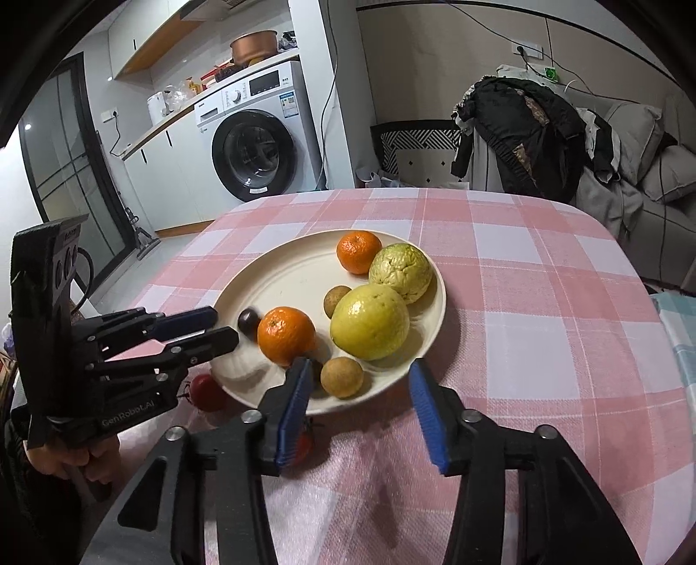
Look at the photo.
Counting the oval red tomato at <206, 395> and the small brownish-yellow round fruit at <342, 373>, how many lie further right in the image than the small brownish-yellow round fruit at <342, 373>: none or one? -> None.
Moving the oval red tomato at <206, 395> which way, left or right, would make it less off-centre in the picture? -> Right.
